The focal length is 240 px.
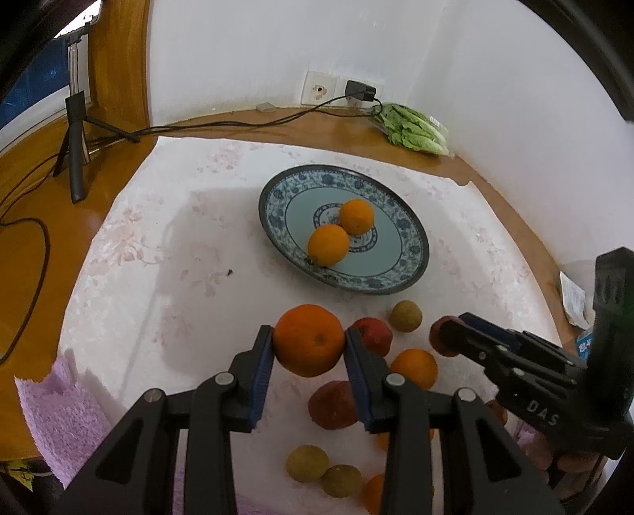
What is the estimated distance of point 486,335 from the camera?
0.117 m

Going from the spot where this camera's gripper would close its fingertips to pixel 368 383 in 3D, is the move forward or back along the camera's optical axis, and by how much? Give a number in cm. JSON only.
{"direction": "back", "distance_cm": 5.3}

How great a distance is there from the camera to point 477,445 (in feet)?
0.135

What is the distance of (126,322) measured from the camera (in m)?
0.139

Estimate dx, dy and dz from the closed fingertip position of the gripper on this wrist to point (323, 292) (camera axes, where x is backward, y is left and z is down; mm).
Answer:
(-63, -14, -17)

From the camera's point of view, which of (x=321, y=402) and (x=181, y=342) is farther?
(x=181, y=342)

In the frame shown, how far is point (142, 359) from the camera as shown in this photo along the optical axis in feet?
0.424

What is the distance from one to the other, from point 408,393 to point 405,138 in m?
0.536

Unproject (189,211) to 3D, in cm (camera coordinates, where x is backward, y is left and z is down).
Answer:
(-21.2, 11.4, -5.8)

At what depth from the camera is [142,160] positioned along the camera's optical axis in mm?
257

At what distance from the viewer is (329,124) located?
0.430 m

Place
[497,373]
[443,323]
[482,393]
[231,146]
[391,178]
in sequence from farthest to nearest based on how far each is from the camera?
[391,178] → [231,146] → [482,393] → [443,323] → [497,373]

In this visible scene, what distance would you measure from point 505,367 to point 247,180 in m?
0.288

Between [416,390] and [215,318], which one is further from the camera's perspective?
[215,318]

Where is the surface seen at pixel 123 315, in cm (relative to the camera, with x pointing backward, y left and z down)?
(-14.1, 13.6, 3.3)

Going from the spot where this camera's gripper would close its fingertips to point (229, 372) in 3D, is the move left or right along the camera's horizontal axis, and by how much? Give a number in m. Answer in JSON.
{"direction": "left", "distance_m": 0.028}

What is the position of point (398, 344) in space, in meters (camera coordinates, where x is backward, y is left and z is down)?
(-0.181, -0.075, 0.060)

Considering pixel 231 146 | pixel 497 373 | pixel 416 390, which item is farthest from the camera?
pixel 231 146

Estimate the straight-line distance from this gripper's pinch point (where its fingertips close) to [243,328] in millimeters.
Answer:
54

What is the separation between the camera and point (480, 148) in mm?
494

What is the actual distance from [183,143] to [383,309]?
34.1 cm

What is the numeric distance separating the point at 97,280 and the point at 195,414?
0.172m

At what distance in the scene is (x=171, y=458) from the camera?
51mm

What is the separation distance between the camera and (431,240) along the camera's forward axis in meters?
0.269

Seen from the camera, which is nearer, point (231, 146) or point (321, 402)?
point (321, 402)

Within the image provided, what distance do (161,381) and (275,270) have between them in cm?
12.2

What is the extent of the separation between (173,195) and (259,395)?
0.737 feet
